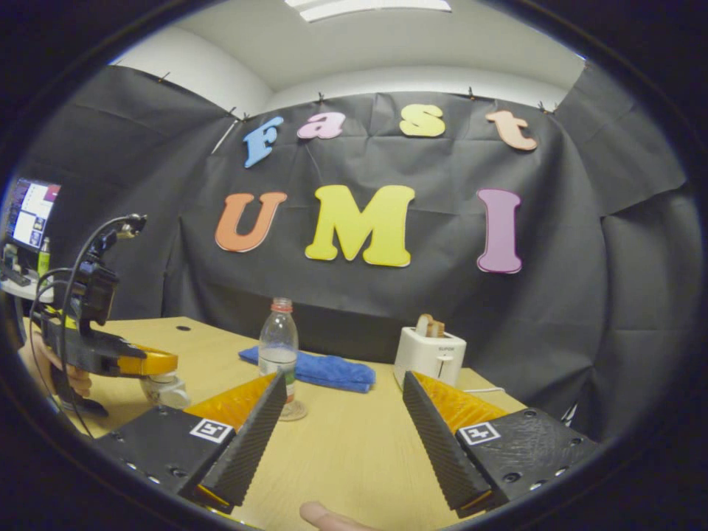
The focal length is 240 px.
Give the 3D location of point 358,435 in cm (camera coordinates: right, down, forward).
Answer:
(0.9, 31.4, 28.9)

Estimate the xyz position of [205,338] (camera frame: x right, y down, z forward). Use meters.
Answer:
(-0.485, 0.270, 0.623)

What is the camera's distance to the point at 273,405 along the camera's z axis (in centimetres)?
10.5

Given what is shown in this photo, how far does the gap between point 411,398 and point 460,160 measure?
888 mm

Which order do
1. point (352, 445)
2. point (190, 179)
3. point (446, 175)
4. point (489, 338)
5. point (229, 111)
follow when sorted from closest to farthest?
point (352, 445) < point (489, 338) < point (446, 175) < point (190, 179) < point (229, 111)

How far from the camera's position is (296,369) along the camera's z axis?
1.690 ft

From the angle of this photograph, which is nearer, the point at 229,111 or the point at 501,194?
the point at 501,194

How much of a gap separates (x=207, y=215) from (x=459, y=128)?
1265mm

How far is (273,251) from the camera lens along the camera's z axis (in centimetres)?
87.1

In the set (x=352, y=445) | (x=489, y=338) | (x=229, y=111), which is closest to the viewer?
(x=352, y=445)

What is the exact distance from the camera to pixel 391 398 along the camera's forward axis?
1.486 ft

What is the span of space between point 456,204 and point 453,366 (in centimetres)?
55.9

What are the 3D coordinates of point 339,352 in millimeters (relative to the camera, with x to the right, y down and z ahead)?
(-48, 339, 762)

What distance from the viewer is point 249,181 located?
1024 mm

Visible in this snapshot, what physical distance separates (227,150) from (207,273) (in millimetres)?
911

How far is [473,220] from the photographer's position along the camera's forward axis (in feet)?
2.196

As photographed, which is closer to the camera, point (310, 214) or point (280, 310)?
point (280, 310)

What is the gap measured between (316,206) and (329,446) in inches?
33.21

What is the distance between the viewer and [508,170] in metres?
0.645

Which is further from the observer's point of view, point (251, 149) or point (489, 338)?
point (251, 149)

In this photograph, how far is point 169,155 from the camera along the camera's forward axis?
34.13 inches

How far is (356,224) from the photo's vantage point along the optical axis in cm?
80.1

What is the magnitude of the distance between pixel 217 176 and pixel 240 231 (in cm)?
50.2
